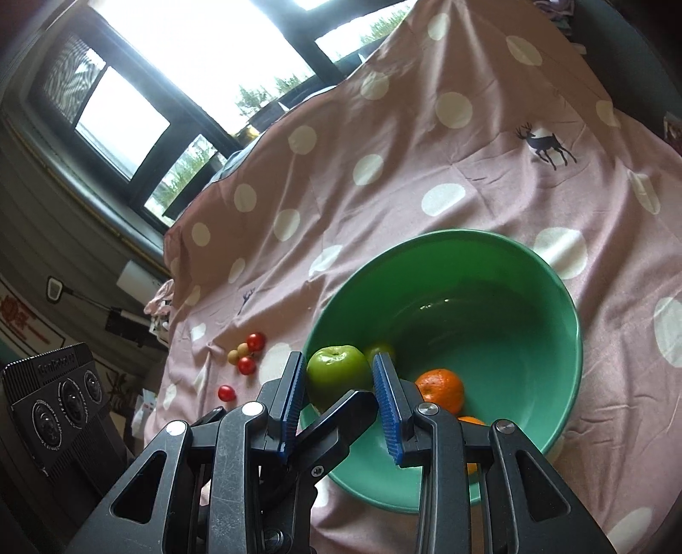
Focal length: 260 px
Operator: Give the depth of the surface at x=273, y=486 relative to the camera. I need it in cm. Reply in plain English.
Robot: Measured from the camera, the surface at x=273, y=486 is 6.6 centimeters away.
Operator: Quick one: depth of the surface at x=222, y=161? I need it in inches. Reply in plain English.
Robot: From the viewpoint of this photo, the surface at x=222, y=161 is 45.4 inches away.
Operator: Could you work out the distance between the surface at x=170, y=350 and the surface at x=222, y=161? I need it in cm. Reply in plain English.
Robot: From the surface at x=170, y=350 to the surface at x=222, y=161 it is 100.1 centimeters.
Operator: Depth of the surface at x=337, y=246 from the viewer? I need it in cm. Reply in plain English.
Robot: The z-distance from the camera to the surface at x=337, y=246 is 43.0 centimeters.
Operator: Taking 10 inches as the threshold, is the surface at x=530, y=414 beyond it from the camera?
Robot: no
